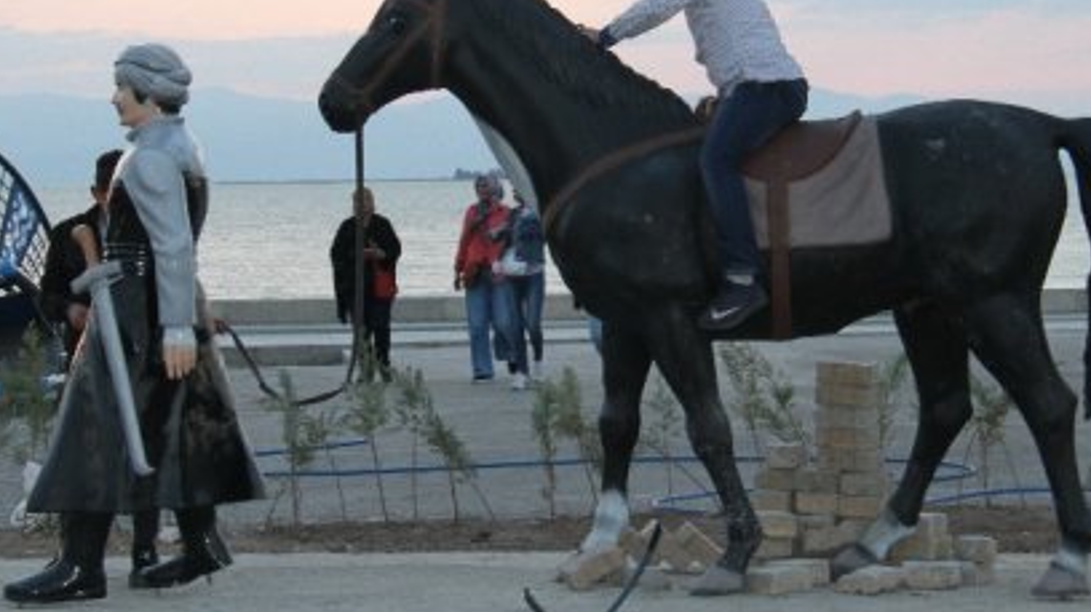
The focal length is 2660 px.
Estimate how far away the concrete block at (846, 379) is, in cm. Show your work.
Opposite edges: (815, 377), (878, 377)
Actual size ≈ 23.9 cm
Apparent size = 878 - 815 = 63 px
Distance from the camera = focal length * actual size / apparent size = 2660 * 23.9 / 63 = 1009.1 cm
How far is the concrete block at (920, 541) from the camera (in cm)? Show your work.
Opposite edges: (891, 554), (952, 554)
Actual size ≈ 22.7 cm
Apparent size = 952 - 891 = 61 px
Distance from the camera = focal length * actual size / apparent size = 2660 * 22.7 / 61 = 989.9 cm
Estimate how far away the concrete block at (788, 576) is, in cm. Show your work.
Opposite edges: (748, 582), (828, 572)
Actual size ≈ 29.0 cm
Apparent size = sqrt((828 - 748)^2 + (582 - 572)^2) = 81 px
Distance from the camera = focal length * actual size / apparent size = 2660 * 29.0 / 81 = 952.3 cm
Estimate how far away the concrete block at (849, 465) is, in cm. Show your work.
Opposite edges: (816, 465), (883, 465)
Actual size ≈ 25.3 cm
Apparent size = 883 - 816 = 67 px
Distance from the camera = focal length * actual size / apparent size = 2660 * 25.3 / 67 = 1004.4 cm
